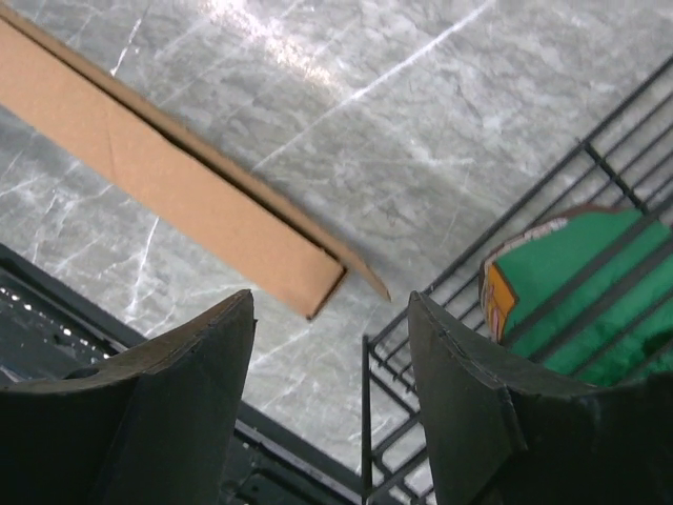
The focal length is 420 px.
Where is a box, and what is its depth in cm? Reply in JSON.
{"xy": [70, 100], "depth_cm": 17.5}
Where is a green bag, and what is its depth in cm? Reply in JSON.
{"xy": [536, 262], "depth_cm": 23.1}
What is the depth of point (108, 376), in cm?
7.3
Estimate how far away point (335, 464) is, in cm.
35.8
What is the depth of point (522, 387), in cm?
6.7
